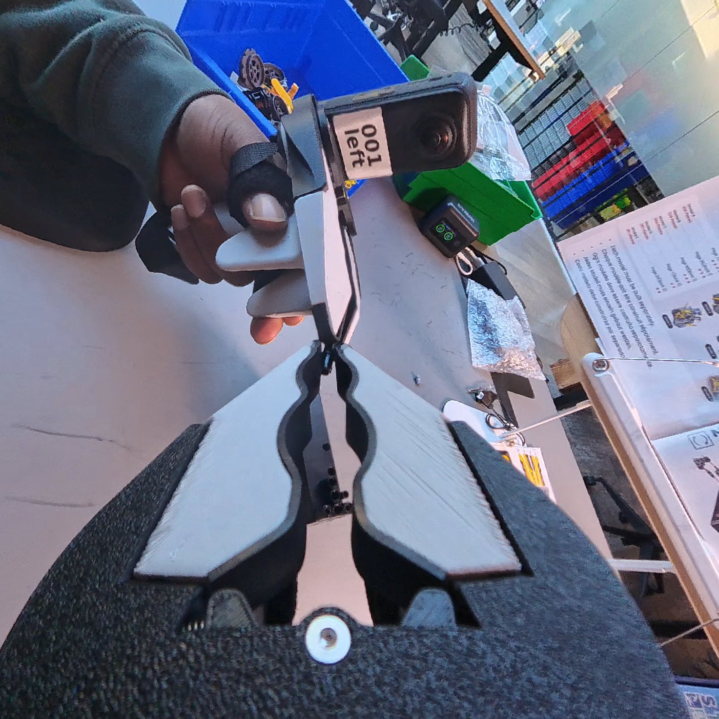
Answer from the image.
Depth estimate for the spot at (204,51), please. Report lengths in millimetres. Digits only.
402

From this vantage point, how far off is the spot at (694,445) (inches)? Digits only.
12.1

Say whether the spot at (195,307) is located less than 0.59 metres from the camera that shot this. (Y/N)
Y

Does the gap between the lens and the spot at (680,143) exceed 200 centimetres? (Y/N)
Y

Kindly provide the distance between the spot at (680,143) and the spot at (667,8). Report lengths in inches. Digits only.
60.8

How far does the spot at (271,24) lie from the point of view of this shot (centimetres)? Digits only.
47.4

